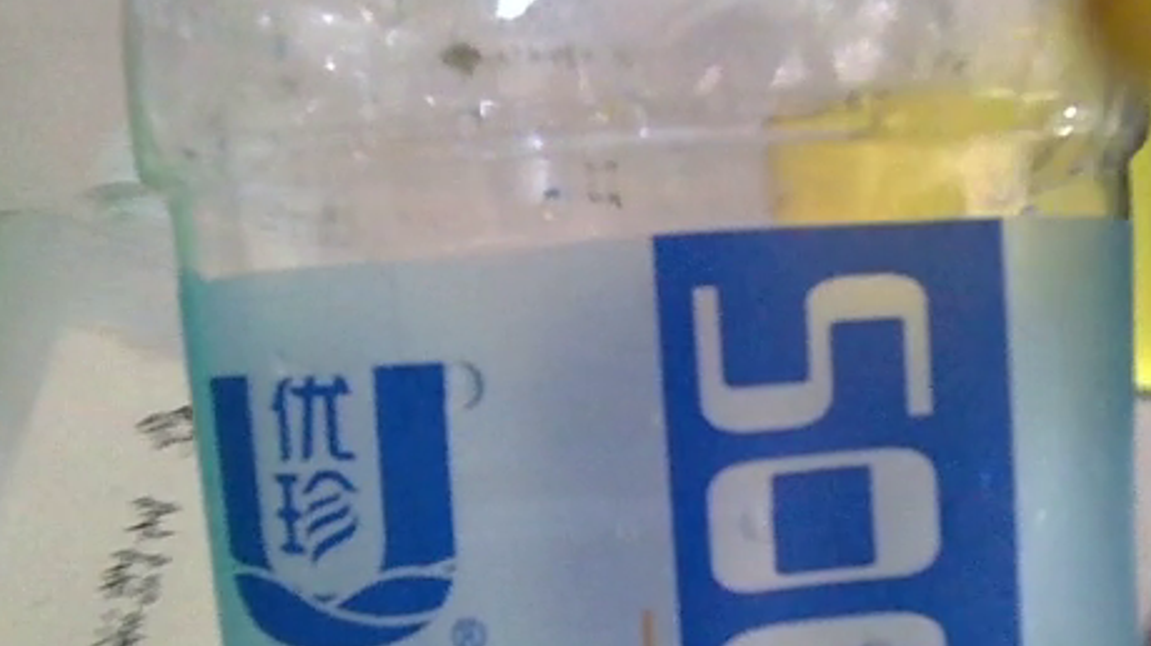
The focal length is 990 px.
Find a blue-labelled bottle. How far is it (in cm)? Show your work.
Pixel: (646, 196)
Endpoints: (201, 443), (1129, 437)
Apparent span = √((1129 - 201)² + (443 - 437)²) = 928 px
Actual span ≈ 5.6 cm
Distance = focal length × actual span / apparent span = 990 × 5.6 / 928 = 6.0 cm
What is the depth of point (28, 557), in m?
0.121
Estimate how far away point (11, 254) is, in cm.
13.6
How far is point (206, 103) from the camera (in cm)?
6.1
